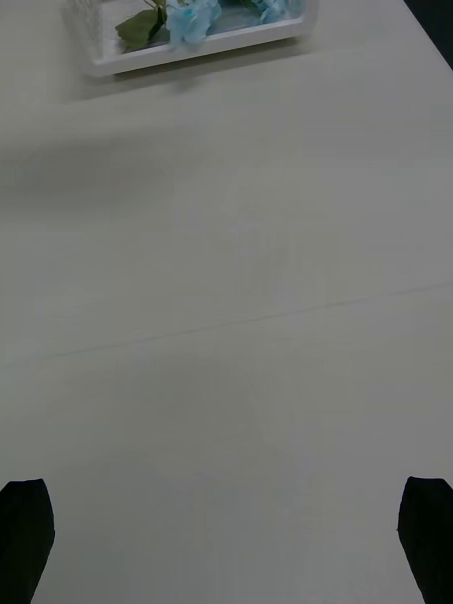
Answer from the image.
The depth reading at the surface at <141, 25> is 62 centimetres.
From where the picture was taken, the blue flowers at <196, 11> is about 56 centimetres away.
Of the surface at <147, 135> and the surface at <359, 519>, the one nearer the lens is the surface at <359, 519>.
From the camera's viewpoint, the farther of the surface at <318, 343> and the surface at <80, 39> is the surface at <80, 39>.
